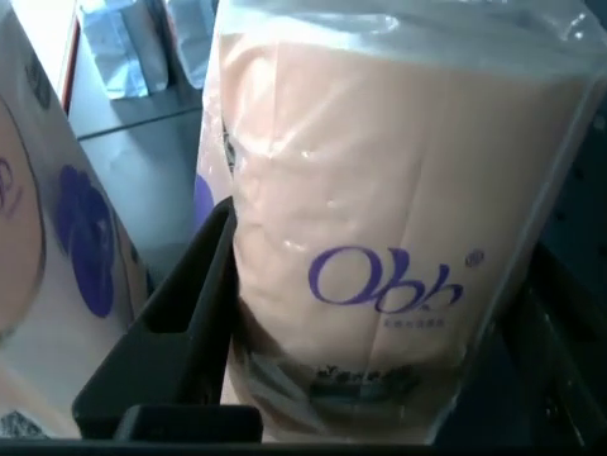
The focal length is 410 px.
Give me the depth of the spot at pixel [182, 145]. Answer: About 41 centimetres
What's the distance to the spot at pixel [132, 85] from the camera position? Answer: About 51 centimetres
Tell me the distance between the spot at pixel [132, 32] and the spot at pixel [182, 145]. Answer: About 17 centimetres
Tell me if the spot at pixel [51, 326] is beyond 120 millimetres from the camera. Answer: Yes
